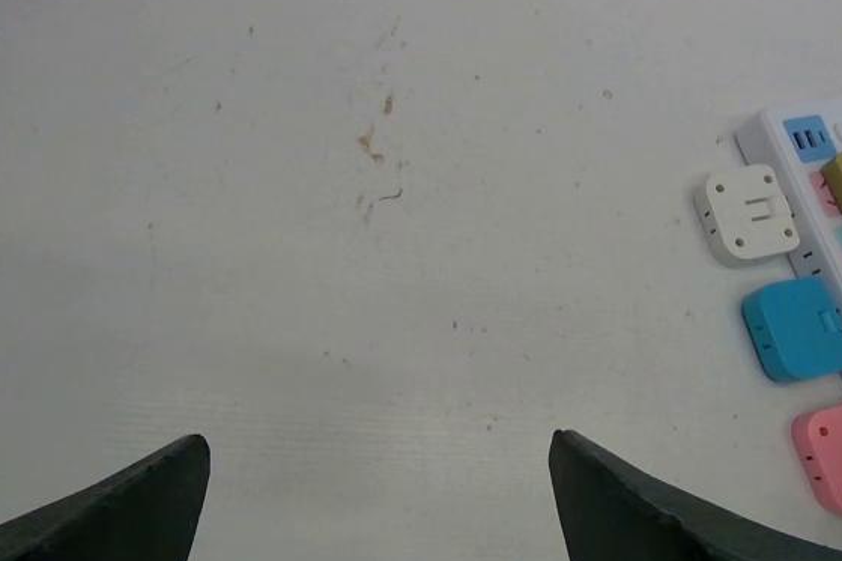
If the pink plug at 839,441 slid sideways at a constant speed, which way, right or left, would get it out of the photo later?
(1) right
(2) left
(2)
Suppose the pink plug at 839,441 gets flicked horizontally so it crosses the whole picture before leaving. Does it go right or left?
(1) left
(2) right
(1)
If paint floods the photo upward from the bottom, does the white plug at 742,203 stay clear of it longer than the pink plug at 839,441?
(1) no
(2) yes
(2)
